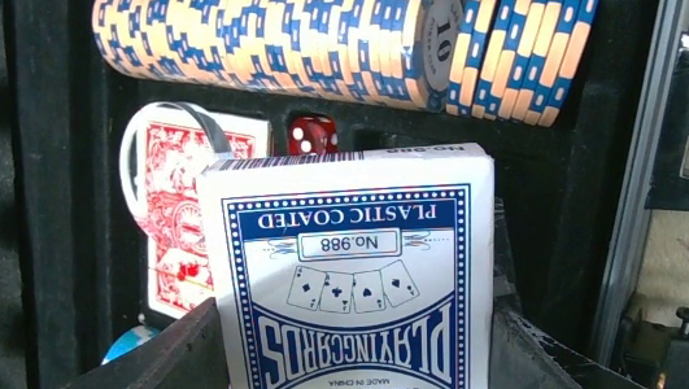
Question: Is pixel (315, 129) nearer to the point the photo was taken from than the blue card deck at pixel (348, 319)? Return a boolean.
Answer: false

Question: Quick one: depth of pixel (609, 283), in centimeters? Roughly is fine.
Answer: The camera is 12 centimeters from pixel (609, 283).

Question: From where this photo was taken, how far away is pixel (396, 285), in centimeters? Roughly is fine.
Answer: About 10 centimeters from the camera.

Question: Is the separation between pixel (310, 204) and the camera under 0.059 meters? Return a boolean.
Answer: false

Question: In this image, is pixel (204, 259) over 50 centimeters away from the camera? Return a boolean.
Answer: false

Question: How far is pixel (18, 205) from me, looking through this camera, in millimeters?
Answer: Approximately 247 millimeters.

